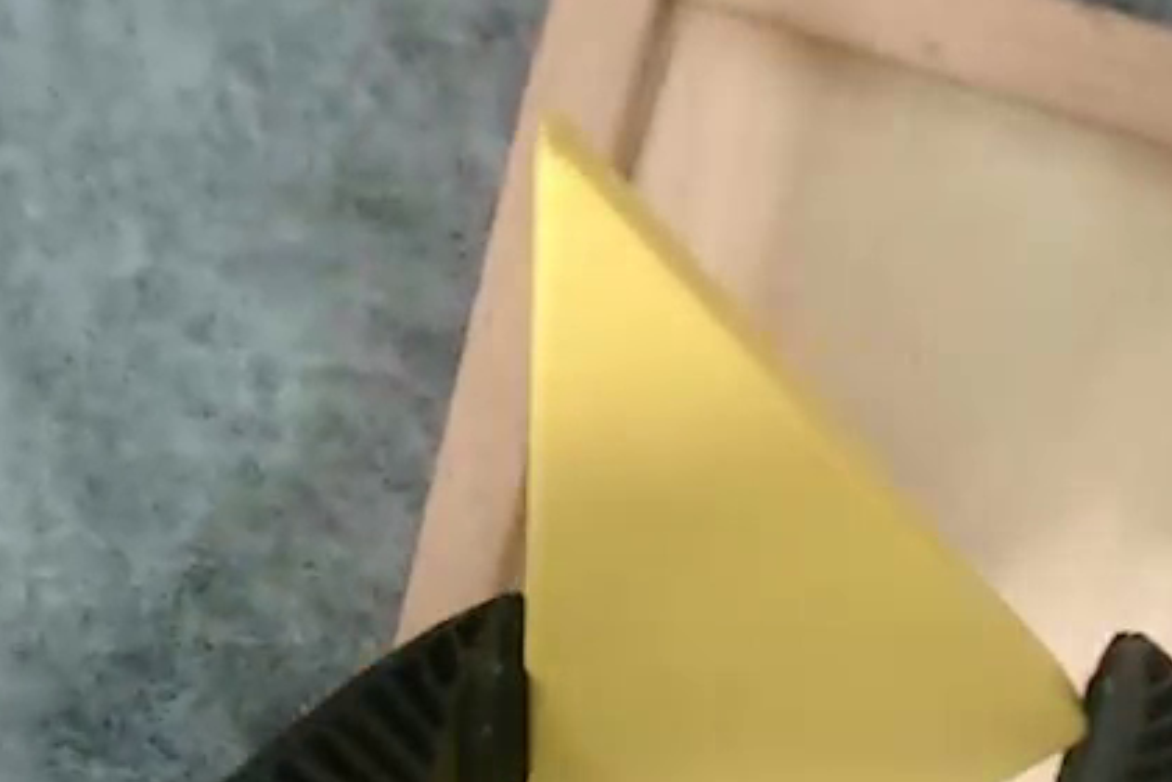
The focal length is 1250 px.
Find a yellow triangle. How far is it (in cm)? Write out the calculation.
Pixel: (778, 680)
Edges: (526, 586), (991, 595)
Apparent span = sqrt((991 - 526)^2 + (595 - 586)^2) = 465 px
True span ≈ 4.1 cm
Distance from the camera = focal length * true span / apparent span = 1250 * 4.1 / 465 = 11.0 cm
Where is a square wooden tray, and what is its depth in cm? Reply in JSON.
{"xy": [1156, 301], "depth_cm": 13.6}
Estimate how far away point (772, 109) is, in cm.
13.4
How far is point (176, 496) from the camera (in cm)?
15.5
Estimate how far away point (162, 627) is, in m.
0.16
